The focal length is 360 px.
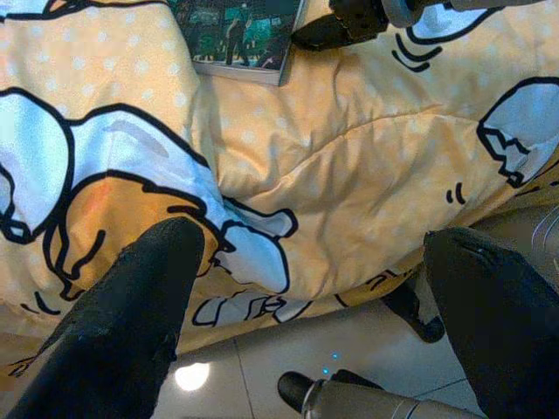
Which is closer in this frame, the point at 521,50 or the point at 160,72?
the point at 160,72

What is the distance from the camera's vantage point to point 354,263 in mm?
384

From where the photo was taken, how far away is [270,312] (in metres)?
0.55

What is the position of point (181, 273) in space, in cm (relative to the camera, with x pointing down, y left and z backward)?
(1.5, 2.5, -8.6)

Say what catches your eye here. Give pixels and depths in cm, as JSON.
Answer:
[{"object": "book", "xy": [240, 34], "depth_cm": 31.8}]

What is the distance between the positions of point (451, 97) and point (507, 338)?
30.5cm

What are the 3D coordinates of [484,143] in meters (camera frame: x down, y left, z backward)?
(-0.064, -0.193, -0.340)

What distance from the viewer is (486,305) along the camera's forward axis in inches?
2.91

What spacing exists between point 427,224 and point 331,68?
190mm

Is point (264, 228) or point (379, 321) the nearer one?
point (264, 228)

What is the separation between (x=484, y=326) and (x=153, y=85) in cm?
27.7

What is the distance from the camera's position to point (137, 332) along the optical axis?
0.06 m

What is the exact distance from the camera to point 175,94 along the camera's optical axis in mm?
274

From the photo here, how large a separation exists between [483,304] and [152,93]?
0.27 metres

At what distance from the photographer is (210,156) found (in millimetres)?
276

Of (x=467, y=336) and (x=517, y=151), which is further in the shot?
(x=517, y=151)

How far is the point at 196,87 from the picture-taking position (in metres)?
0.28

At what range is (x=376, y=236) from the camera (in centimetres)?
37.3
